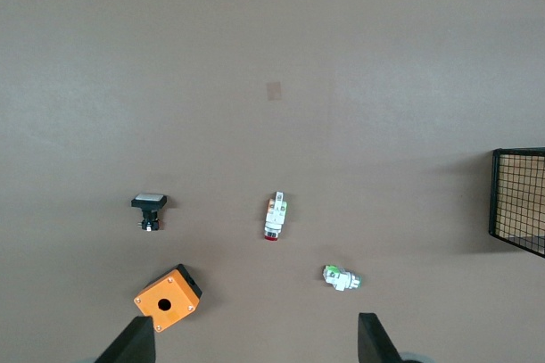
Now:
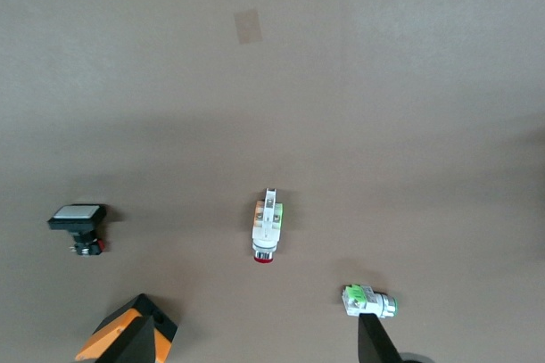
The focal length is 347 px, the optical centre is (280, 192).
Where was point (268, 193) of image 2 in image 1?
[278, 193]
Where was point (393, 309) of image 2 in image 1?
[358, 282]
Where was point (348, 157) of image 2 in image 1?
[330, 174]
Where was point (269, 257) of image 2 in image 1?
[276, 237]
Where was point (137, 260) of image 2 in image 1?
[182, 238]
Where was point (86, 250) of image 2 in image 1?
[149, 225]
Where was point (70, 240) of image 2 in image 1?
[140, 217]
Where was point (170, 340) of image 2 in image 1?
[198, 298]
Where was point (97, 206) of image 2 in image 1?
[162, 195]
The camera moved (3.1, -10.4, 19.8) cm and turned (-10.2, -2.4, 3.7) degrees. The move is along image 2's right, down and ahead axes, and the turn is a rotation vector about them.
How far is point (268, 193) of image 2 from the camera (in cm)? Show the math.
Match in image 1: (278, 193)
Lens distortion: small
Without the rotation = (278, 193) rotated by (10.2, 2.4, -3.7) degrees = (291, 130)
Parallax in y = 130 − 193 = -63 px
Pixels from centre = 130 − 192 = -62 px
Depth = (focal length × move down − pixels from centre × move ahead) / parallax = (347 × (-10.4) − (-62) × 19.8) / (-63) = (-3608.8 − (-1227.6)) / (-63) = -2381.2 / (-63) = 37.8 cm
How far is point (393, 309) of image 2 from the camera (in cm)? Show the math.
Match in image 1: (358, 282)
Lens distortion: small
Without the rotation = (358, 282) rotated by (10.2, 2.4, -3.7) degrees = (375, 213)
Parallax in y = 213 − 309 = -96 px
Pixels from centre = 213 − 192 = 21 px
Depth = (focal length × move down − pixels from centre × move ahead) / parallax = (347 × (-10.4) − 21 × 19.8) / (-96) = (-3608.8 − 415.8) / (-96) = -4024.6 / (-96) = 41.9 cm
